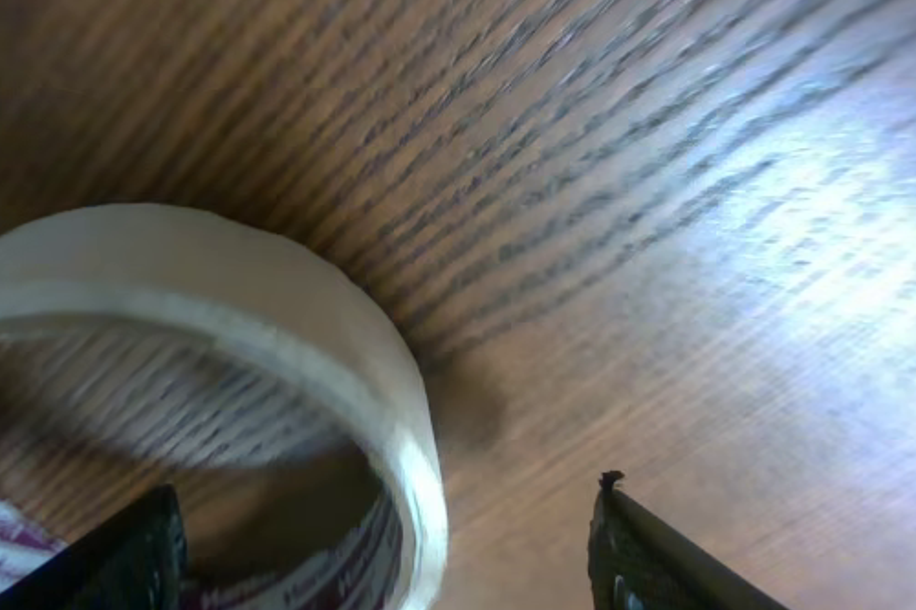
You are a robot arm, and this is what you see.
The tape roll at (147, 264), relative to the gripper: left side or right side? left
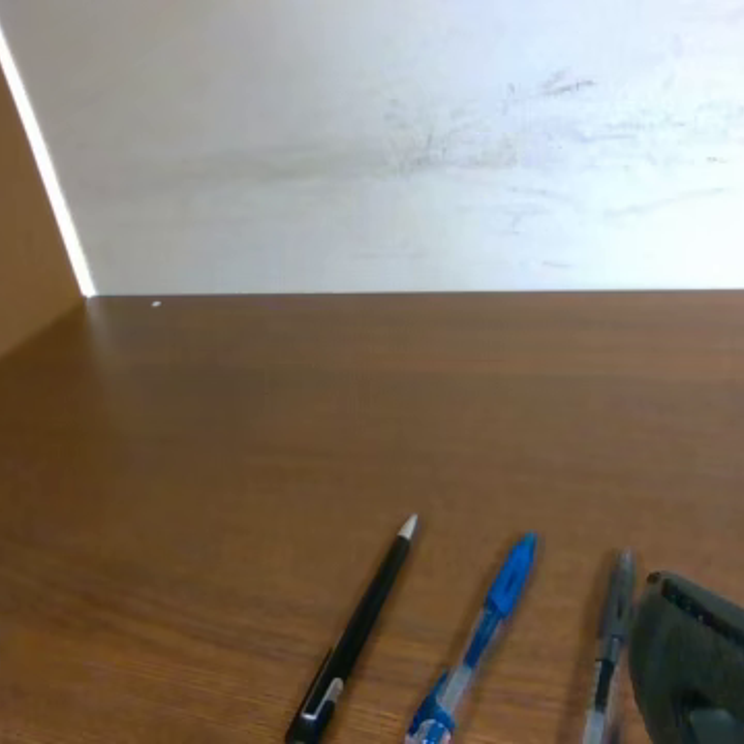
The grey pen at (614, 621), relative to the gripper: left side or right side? right
